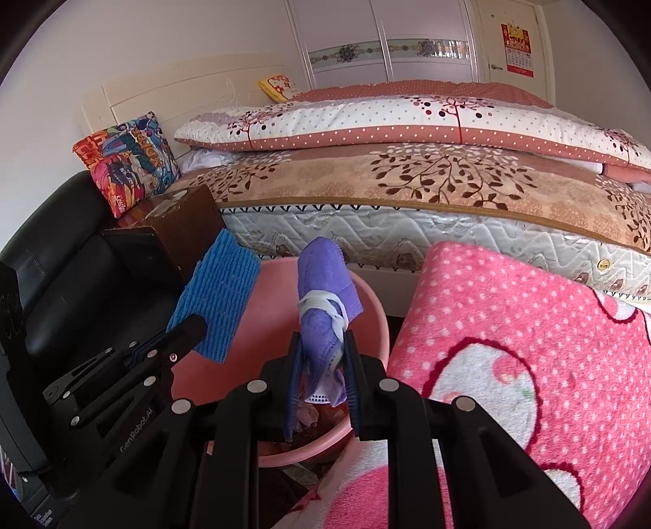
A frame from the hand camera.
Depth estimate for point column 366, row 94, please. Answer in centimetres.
117.5 centimetres or so.
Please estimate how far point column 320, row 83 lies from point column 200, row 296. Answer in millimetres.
Estimated: 2895 millimetres.
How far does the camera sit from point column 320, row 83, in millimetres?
It's 2133 millimetres away.
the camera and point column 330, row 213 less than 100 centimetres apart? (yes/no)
Yes
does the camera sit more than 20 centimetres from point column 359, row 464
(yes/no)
No
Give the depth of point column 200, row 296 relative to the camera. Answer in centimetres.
Close to 15.8 centimetres.
